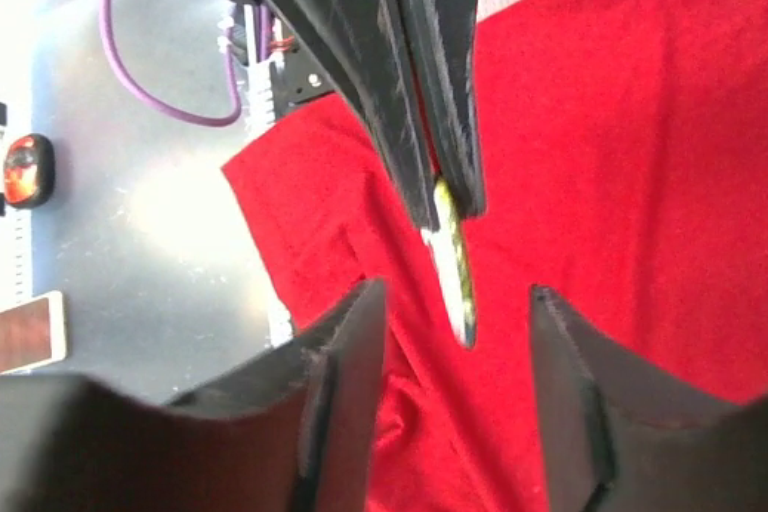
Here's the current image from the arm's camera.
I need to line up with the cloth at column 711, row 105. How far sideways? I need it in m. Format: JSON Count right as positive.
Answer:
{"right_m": 0.167}
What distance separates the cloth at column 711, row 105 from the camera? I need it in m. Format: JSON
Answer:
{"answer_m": 0.394}
